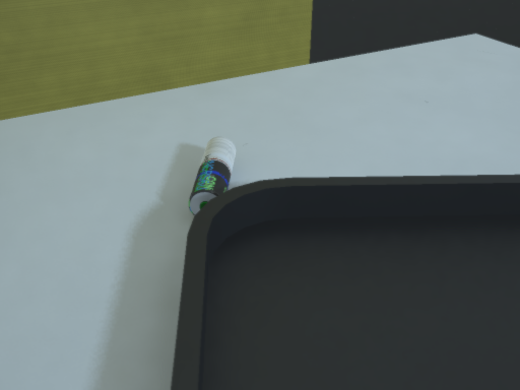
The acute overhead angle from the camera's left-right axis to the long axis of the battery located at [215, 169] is 86 degrees.
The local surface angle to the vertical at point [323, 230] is 90 degrees.
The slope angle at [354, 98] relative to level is 0 degrees.
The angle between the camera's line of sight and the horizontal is 31 degrees.
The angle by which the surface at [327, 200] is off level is 90 degrees.
